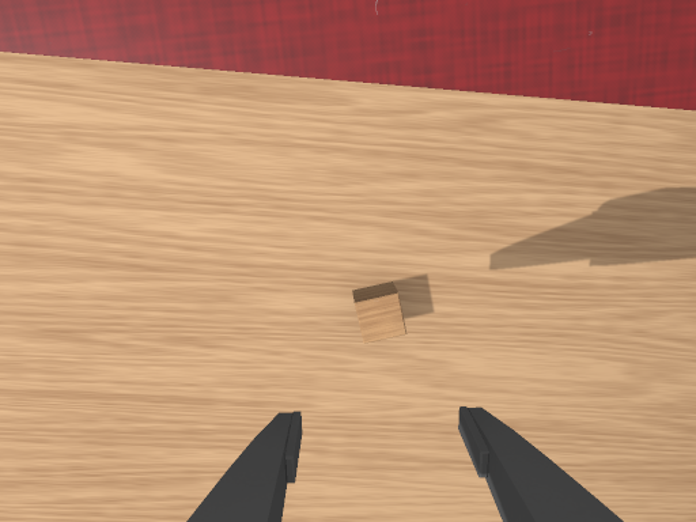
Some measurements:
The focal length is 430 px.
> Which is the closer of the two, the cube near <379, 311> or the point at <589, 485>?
the cube near <379, 311>
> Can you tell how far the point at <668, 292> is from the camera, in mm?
248 mm
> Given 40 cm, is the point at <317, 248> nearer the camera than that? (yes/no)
yes
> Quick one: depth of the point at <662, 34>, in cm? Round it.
22 cm
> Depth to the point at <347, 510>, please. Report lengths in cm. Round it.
27 cm
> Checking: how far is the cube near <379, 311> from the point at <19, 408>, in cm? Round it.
22 cm
